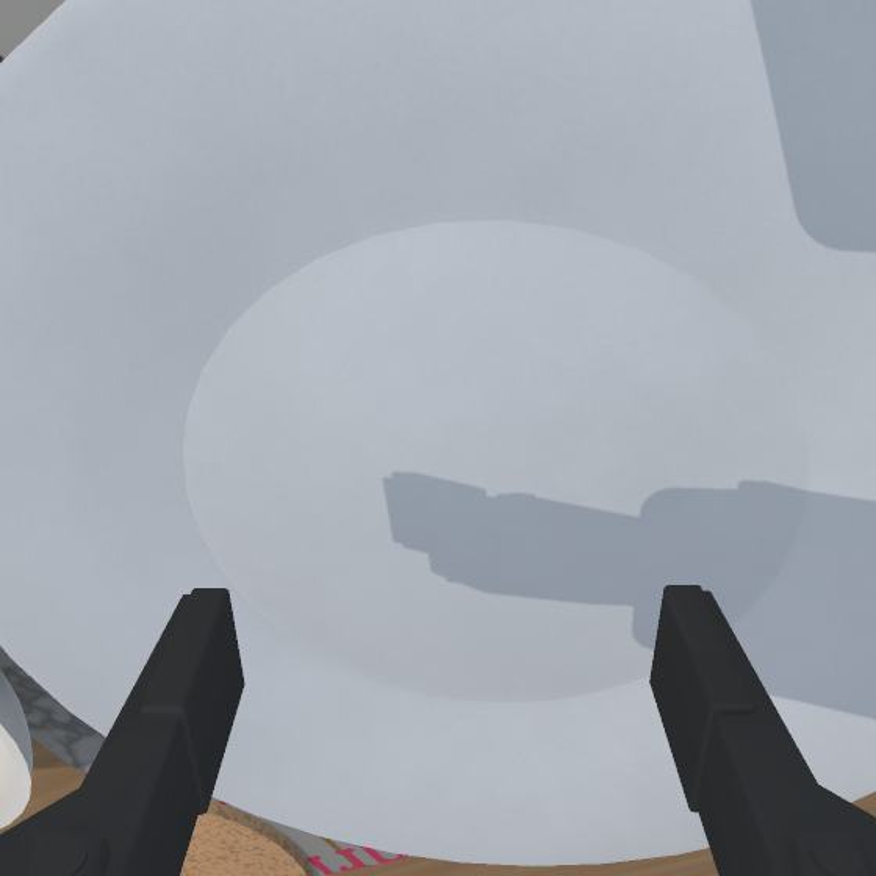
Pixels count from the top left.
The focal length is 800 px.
gripper lateral delta to the point at 639,552: right by 4.1cm
tool-frame move to the plate seen at 446,390: right by 0.0cm, then up by 2.3cm, then forward by 4.1cm
remaining stroke from fingertips to the point at 639,552: 4.3cm
end effector to the point at 258,510 axial: 4.9cm
left-right and up-down from the tool axis to the point at 795,266: right by 5.4cm, then up by 5.0cm
the point at 258,510 offset from gripper (L/R): left by 4.0cm
